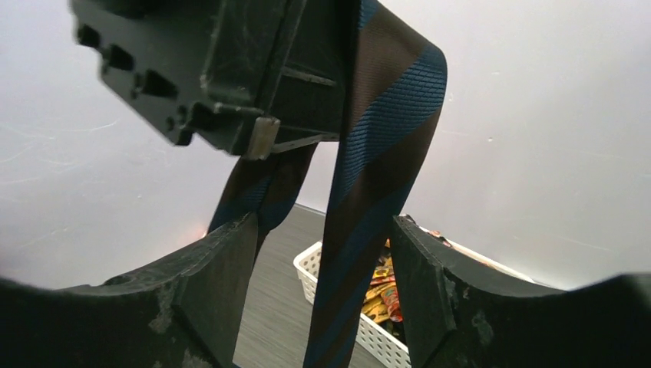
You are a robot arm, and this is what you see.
Would moving right or moving left take the gripper toward the fabric at (401, 68)? Answer: right
From the white basket at (383, 345), which vertical direction in the image leads to the fabric at (401, 68)? Say up or down. Answer: up
To reach the fabric at (401, 68), which is stationary, would the white basket at (383, 345) move closer to the camera or farther from the camera? Answer: closer
which way from the jaws is the white basket at (383, 345) in the image, right or left? Answer: right
